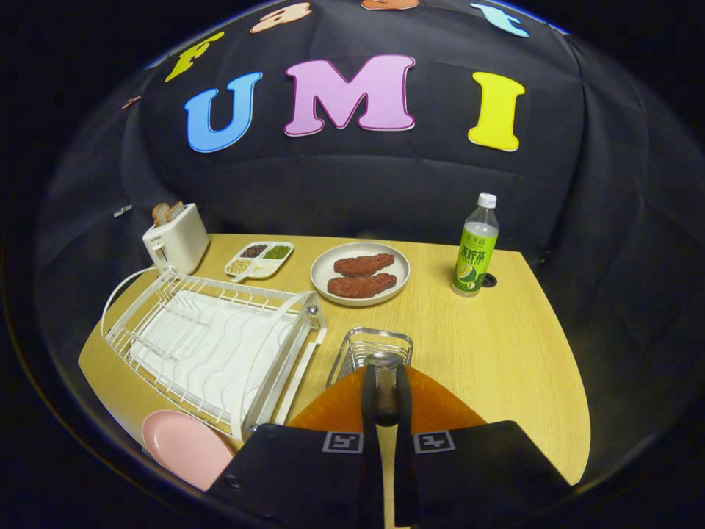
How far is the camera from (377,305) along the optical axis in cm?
41.3

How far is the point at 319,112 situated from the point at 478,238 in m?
0.530

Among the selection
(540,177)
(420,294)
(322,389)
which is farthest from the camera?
(540,177)

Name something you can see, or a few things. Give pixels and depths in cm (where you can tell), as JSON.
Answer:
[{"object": "pale plate", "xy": [322, 276], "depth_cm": 48.8}, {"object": "small wire basket", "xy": [369, 353]}, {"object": "white toaster", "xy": [176, 236]}, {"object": "small divided tray", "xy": [259, 259], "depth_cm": 55.1}, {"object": "dish rack", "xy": [206, 346], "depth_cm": 32.9}, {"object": "wooden table", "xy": [500, 346], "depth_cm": 30.0}]

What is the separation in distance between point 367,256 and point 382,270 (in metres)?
0.050

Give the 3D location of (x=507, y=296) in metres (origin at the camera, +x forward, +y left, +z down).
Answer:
(0.393, -0.296, 0.070)

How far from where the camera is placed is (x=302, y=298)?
0.297m

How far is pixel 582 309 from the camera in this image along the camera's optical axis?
49.2 cm

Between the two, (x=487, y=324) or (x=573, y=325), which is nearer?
(x=487, y=324)

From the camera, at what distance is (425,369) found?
0.952ft

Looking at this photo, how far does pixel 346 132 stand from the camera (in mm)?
532

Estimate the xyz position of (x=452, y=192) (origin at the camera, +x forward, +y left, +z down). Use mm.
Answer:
(579, -259, -227)

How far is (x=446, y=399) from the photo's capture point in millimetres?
87

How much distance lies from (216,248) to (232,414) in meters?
0.626

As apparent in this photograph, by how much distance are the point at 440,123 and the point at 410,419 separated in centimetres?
64.8

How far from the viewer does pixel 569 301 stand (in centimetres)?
55.3

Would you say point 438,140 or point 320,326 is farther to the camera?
point 438,140

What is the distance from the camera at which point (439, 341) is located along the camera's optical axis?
0.331m
